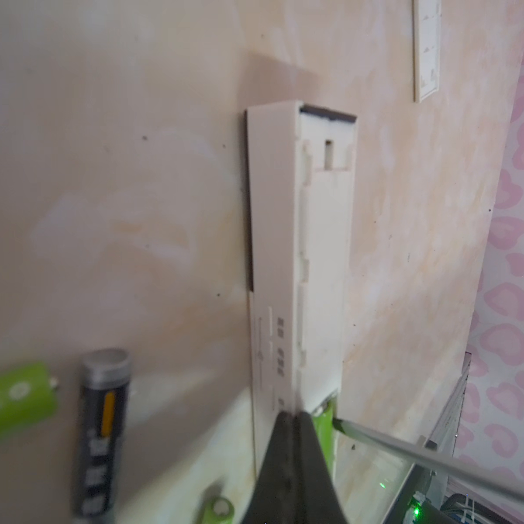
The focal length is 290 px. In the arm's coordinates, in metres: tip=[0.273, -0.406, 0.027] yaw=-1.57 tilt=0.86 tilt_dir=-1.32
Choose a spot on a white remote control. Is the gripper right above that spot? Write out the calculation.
White remote control: pixel (300, 253)
Spot straight below the gripper: (249, 402)
Gap right in the image ≈ 0.005 m
Gap up in the image ≈ 0.054 m
Image right, in the arm's axes = (cos(yaw), sin(yaw)) = (cos(-1.57), sin(-1.57)) = (0.001, -1.000)
Image up, in the arm's axes = (-sin(yaw), cos(yaw)) = (1.000, 0.001)
Move = gap right × image right + gap up × image up = 0.005 × (0.001, -1.000) + 0.054 × (1.000, 0.001) = (0.054, -0.005) m
New position = tip + move = (0.273, -0.406) + (0.054, -0.005) = (0.327, -0.411) m
Distance to move = √(0.054² + (-0.005)²) = 0.054 m
Lined up (within 0.02 m)? 0.054 ≥ 0.02, so no
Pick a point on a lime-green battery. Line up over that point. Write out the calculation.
Lime-green battery: pixel (325, 422)
Spot straight below the gripper: (249, 402)
Gap right in the image ≈ 0.019 m
Gap up in the image ≈ -0.008 m
Image right, in the arm's axes = (cos(yaw), sin(yaw)) = (cos(-1.57), sin(-1.57)) = (0.001, -1.000)
Image up, in the arm's axes = (-sin(yaw), cos(yaw)) = (1.000, 0.001)
Move = gap right × image right + gap up × image up = 0.019 × (0.001, -1.000) + (-0.008) × (1.000, 0.001) = (-0.008, -0.019) m
New position = tip + move = (0.273, -0.406) + (-0.008, -0.019) = (0.265, -0.425) m
Distance to move = √((-0.008)² + (-0.019)²) = 0.021 m
Already lined up (within 0.02 m)? 0.021 ≥ 0.02, so no
